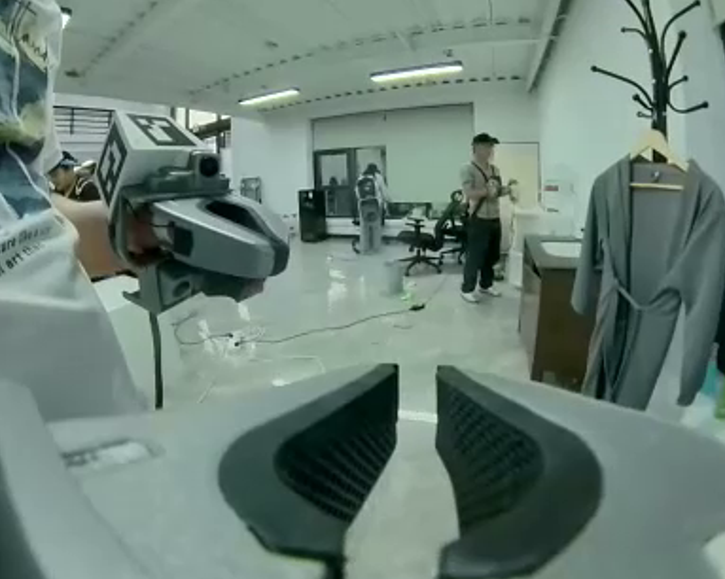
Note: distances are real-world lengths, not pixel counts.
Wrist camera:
Going straight from the spot at pixel 489,35 to the spot at pixel 479,12 covers thirty-five centimetres.
The spot at pixel 318,190 lies at roughly five hundred two centimetres from the camera.
From the viewpoint, the spot at pixel 341,125 is farther than the spot at pixel 258,224 by approximately four hundred twenty-nine centimetres.
The estimated depth of the spot at pixel 260,375 from the camera is one hundred seventy-nine centimetres.
Checking the spot at pixel 449,40 against the spot at pixel 479,12, the one with less depth is the spot at pixel 479,12.
